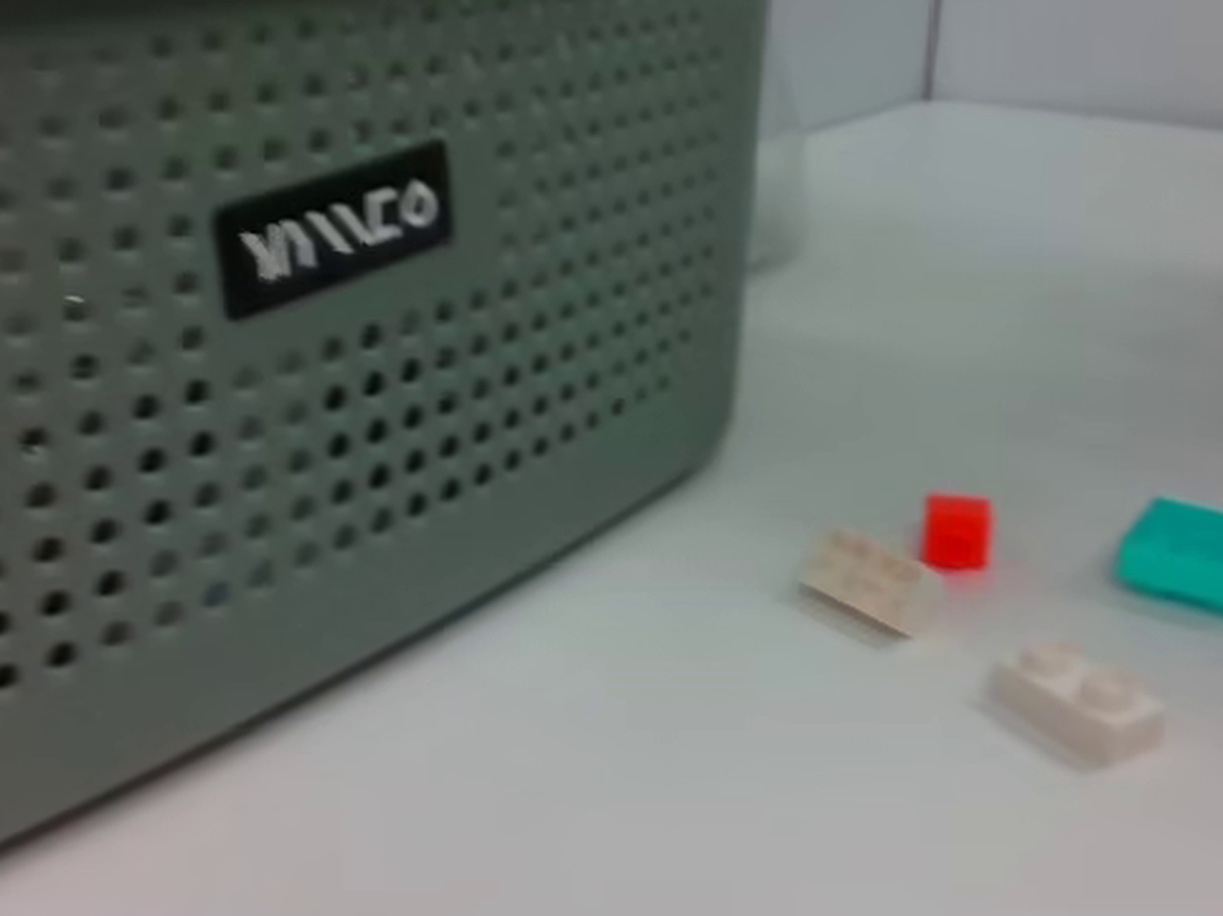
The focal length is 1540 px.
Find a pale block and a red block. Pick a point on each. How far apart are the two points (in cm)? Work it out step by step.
Pale block: pixel (863, 577), depth ≈ 36.2 cm
Red block: pixel (957, 521), depth ≈ 38.3 cm
Difference across the image ≈ 2.9 cm
Depth difference = 38.3 − 36.2 = 2.1 cm
Straight-line distance = √(difference across the image² + depth difference²) = √(2.9² + 2.1²) = 3.6 cm
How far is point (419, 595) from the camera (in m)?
0.339
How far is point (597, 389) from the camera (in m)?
0.373
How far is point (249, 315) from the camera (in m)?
0.283
